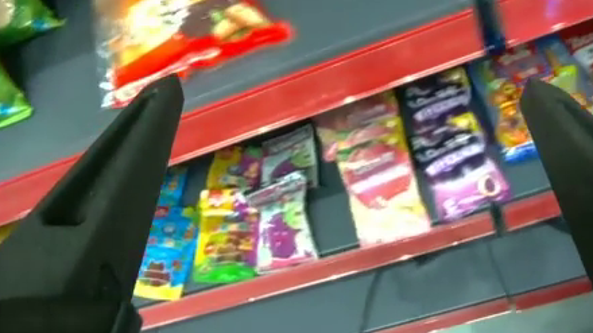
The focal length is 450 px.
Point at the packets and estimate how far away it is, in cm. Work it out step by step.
Location: (383, 165)
Opposite edges: (343, 179), (412, 160)
Size in pixels = √((412 - 343)² + (179 - 160)²) = 72 px
Physical size ≈ 11.0 cm
Depth = focal length · physical size / size in pixels = 450 · 11.0 / 72 = 68.8 cm
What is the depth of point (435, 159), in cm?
68.4
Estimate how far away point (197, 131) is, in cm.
37.1
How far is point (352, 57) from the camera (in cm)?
34.3
